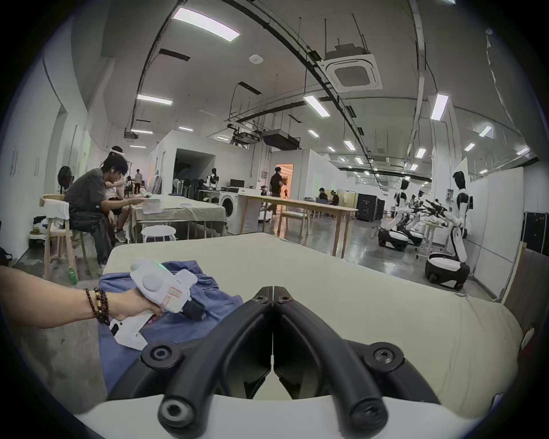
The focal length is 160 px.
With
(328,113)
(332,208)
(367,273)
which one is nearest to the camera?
(367,273)

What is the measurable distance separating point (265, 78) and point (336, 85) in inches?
143.46

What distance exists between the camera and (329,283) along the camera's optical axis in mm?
652

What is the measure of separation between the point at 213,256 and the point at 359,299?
2.311 feet

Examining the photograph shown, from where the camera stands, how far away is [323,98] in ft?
11.657

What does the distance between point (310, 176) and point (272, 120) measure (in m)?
3.605

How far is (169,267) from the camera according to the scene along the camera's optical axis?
559 millimetres

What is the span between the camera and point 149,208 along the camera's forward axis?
1302 millimetres

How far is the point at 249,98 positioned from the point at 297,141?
3.067 metres

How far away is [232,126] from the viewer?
664.4cm

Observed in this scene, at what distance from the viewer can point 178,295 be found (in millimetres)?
273

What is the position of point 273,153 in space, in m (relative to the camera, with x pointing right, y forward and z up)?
(-0.062, 8.044, 3.445)

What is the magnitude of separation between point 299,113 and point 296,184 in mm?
3780

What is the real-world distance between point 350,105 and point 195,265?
7.914m

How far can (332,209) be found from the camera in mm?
1733

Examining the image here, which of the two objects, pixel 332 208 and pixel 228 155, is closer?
pixel 332 208

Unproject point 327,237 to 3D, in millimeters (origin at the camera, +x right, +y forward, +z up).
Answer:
(1229, 3651, -418)

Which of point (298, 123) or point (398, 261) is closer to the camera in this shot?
point (398, 261)

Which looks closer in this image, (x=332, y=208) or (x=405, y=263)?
(x=332, y=208)

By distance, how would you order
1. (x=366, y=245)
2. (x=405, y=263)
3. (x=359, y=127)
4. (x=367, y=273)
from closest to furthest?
(x=367, y=273), (x=405, y=263), (x=366, y=245), (x=359, y=127)

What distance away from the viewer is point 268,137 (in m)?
6.541

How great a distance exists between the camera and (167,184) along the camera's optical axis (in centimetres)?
557.3

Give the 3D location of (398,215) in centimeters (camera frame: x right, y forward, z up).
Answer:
(266.6, 283.9, 10.1)
